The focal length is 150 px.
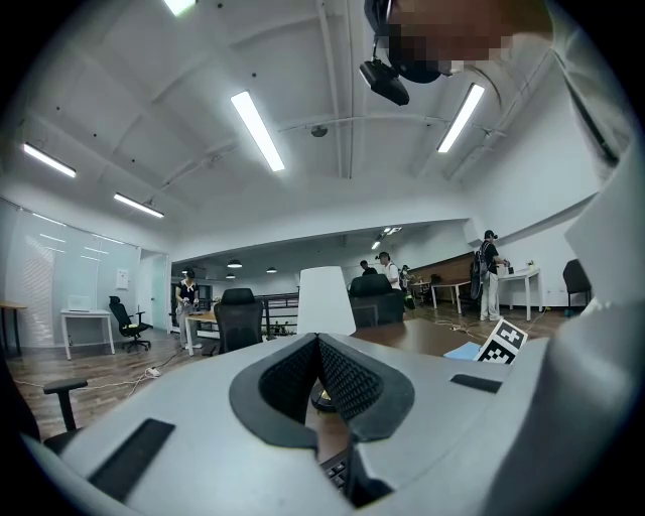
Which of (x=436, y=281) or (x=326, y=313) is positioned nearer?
(x=326, y=313)

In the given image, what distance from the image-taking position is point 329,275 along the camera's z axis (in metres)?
0.40

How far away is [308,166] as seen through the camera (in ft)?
10.06

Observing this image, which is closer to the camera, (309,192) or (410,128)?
(410,128)

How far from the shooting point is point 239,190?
11.677ft

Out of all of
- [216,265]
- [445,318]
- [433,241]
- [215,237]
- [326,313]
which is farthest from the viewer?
[216,265]

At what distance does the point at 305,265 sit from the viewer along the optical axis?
555.4 cm

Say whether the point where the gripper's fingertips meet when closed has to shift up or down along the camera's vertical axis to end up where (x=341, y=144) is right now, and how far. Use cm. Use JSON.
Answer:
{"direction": "up", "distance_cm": 217.2}

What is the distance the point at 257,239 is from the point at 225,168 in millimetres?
1768

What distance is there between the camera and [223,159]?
248.4 centimetres

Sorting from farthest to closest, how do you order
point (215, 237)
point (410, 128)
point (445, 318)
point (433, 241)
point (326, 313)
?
point (433, 241), point (215, 237), point (445, 318), point (410, 128), point (326, 313)

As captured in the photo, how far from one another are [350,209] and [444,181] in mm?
2589

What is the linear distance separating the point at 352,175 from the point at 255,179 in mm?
2304

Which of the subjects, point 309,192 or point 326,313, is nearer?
point 326,313

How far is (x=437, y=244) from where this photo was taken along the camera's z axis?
172.01 inches

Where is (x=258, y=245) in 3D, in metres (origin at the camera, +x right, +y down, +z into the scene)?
(-1.442, -0.290, 3.340)

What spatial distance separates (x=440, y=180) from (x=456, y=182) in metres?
0.47

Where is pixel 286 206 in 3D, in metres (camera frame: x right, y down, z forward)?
(-0.790, -1.190, 3.329)

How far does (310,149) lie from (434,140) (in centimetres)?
240.3

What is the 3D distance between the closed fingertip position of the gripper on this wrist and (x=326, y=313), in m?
0.26

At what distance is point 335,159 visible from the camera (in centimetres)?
292.2

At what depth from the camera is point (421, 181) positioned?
9.862ft

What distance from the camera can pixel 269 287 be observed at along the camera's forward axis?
18.054 ft

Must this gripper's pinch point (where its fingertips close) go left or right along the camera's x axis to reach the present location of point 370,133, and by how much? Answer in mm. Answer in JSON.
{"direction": "right", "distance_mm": 875}

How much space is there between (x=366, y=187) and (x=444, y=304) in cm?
454.7

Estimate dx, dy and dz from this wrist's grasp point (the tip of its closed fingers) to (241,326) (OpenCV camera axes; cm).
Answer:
(-84.5, 66.2, 130.1)

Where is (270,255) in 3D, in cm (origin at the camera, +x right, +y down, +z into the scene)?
(-193.0, -9.6, 562.1)
